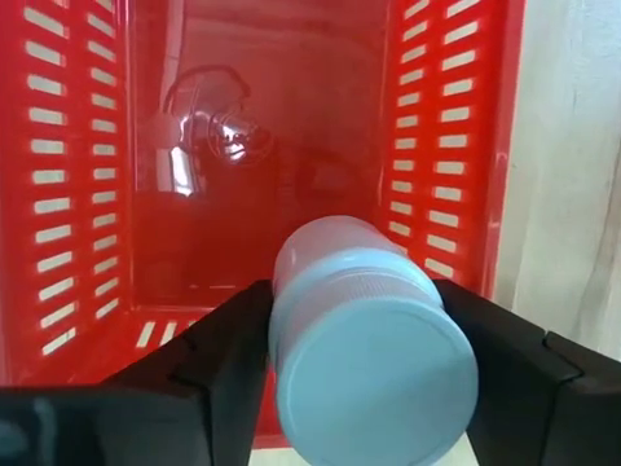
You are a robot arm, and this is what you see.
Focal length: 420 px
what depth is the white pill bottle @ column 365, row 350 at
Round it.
7 centimetres
